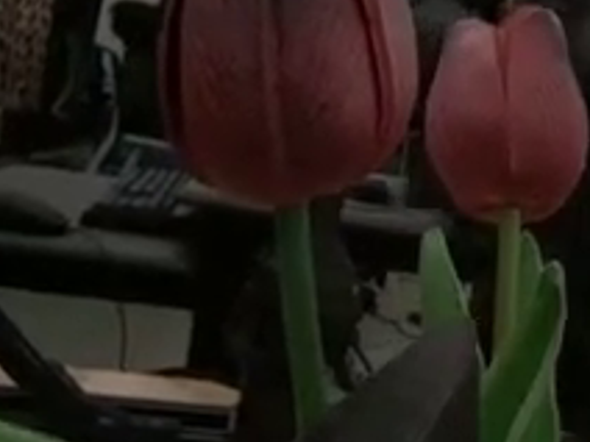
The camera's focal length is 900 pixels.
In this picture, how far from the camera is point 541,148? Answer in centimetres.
17.5 centimetres

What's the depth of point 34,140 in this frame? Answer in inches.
222.6 inches

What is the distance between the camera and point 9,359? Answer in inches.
28.0 inches

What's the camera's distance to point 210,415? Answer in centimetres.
76.1 centimetres

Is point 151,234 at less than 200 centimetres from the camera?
Yes

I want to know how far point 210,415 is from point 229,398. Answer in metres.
0.037 metres

